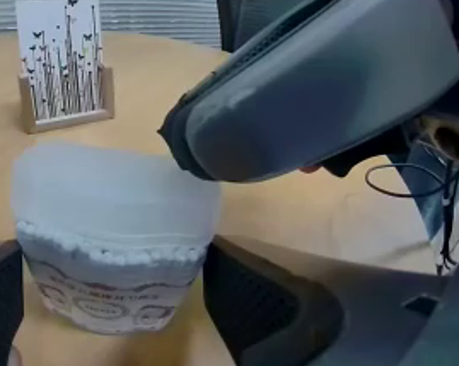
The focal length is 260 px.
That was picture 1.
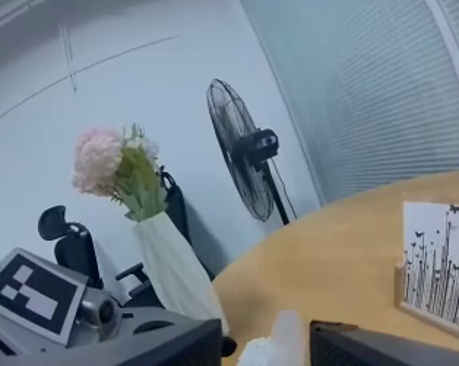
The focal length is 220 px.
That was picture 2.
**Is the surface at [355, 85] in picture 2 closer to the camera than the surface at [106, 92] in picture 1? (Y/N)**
N

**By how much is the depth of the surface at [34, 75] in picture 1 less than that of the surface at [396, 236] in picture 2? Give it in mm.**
160 mm

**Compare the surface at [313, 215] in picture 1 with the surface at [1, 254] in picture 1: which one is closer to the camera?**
The surface at [1, 254] in picture 1

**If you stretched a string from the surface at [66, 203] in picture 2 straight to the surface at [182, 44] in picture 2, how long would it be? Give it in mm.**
1436 mm

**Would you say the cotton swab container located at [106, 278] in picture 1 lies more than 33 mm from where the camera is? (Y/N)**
Y

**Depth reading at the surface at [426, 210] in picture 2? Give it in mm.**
167 mm

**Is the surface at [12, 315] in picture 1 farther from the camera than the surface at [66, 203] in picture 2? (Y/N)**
N

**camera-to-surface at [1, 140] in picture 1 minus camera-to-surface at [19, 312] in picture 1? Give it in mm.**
106 mm

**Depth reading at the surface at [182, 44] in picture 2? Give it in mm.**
1589 mm

